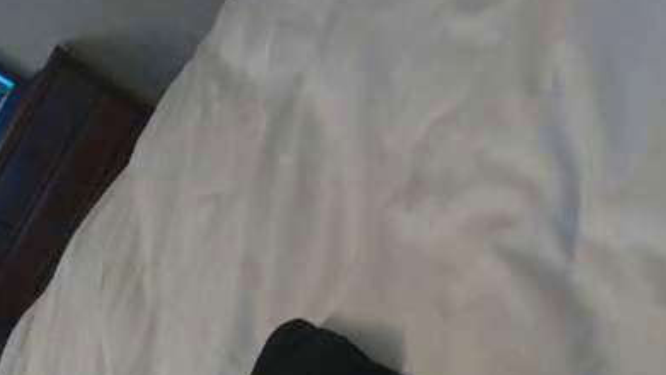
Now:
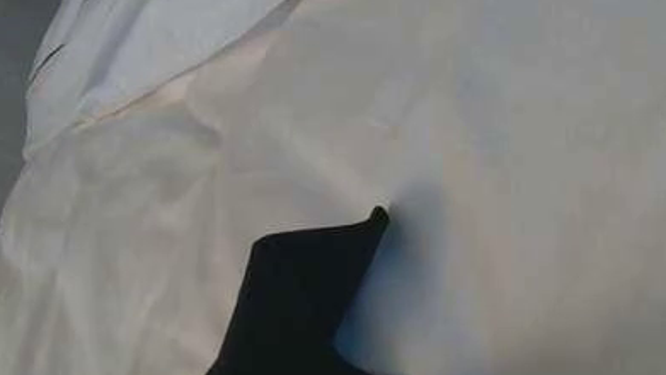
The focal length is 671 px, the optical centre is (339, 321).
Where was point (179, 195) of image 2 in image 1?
[482, 6]
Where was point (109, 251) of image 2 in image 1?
[380, 59]
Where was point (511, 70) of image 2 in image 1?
out of view
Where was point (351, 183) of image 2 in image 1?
out of view
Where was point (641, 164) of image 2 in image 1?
out of view
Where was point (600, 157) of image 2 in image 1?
out of view
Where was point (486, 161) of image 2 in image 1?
out of view
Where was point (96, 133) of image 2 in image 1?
out of view
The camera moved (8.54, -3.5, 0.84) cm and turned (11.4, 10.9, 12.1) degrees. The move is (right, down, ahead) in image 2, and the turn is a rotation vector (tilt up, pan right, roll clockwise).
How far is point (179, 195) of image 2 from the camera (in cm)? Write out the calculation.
In image 1: (482, 6)
Lens distortion: small
Without the rotation = (482, 6) rotated by (-11.4, -10.9, -12.1) degrees = (298, 151)
Parallax in x = 298 - 179 = 119 px
Pixels from centre = 298 - 339 = -41 px
Depth = (focal length * move right - pixels from centre * move ahead) / parallax = (671 * 8.54 - (-41) * 0.84) / 119 = (5730.34 - (-34.44)) / 119 = 5764.78 / 119 = 48.4 cm
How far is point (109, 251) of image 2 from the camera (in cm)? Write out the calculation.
In image 1: (380, 59)
Lens distortion: small
Without the rotation = (380, 59) rotated by (-11.4, -10.9, -12.1) degrees = (214, 211)
Parallax in x = 214 - 109 = 105 px
Pixels from centre = 214 - 339 = -125 px
Depth = (focal length * move right - pixels from centre * move ahead) / parallax = (671 * 8.54 - (-125) * 0.84) / 105 = (5730.34 - (-105)) / 105 = 5835.34 / 105 = 55.6 cm
